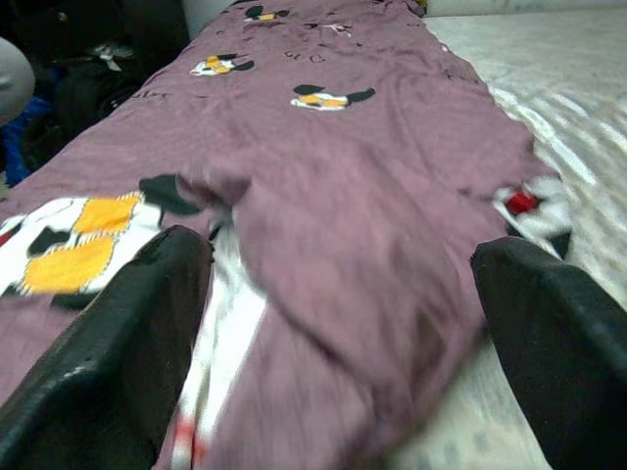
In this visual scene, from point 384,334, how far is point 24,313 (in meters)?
0.25

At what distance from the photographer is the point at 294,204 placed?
0.23 meters

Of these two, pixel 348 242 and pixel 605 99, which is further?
pixel 605 99

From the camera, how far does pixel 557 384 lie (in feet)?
0.23

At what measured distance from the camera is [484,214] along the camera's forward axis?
299 mm

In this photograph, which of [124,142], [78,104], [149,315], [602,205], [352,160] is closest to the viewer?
[149,315]

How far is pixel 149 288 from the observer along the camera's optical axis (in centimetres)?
6.8

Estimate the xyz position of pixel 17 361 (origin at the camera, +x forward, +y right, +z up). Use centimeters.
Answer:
(23.7, -17.4, -7.6)

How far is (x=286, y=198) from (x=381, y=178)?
74 mm

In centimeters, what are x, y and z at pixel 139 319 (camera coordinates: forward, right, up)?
(6.3, -2.7, -1.4)

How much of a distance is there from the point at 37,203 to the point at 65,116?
0.68 metres

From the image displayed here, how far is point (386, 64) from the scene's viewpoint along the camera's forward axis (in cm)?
78.1

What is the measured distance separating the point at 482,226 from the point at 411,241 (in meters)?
0.09

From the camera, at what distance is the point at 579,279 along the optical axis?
7.0 cm

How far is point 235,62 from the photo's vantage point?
0.88 meters

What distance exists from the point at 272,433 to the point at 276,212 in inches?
4.34

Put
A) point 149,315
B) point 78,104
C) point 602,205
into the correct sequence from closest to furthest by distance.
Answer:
point 149,315, point 602,205, point 78,104

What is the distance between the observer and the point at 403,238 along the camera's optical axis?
23.1 centimetres

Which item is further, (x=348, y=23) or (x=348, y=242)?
(x=348, y=23)

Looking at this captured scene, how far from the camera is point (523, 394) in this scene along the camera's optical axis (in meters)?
0.08

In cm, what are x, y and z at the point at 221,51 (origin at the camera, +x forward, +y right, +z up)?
(93.7, -21.6, 42.3)

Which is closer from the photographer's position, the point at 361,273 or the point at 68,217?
the point at 361,273

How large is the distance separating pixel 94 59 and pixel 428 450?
1242 mm
